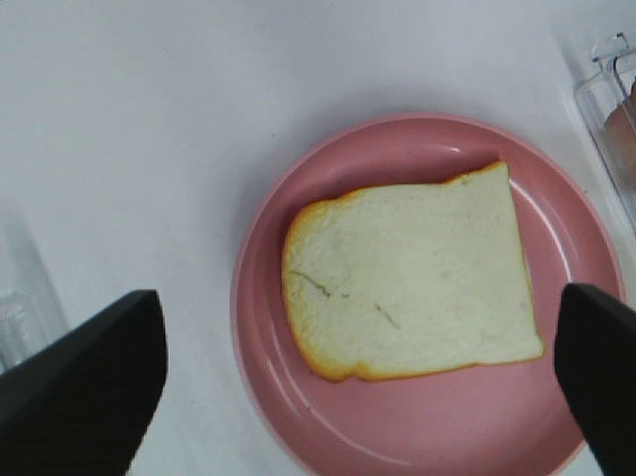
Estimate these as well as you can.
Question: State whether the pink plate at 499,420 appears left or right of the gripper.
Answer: From what I can see, right.

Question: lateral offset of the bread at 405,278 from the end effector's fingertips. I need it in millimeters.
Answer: My estimate is 27 mm to the right.

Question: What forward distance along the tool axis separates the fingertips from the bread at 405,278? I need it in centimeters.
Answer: The bread at 405,278 is 15.7 cm ahead.

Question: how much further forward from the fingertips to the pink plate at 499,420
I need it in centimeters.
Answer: 14.1 cm in the pointing direction.

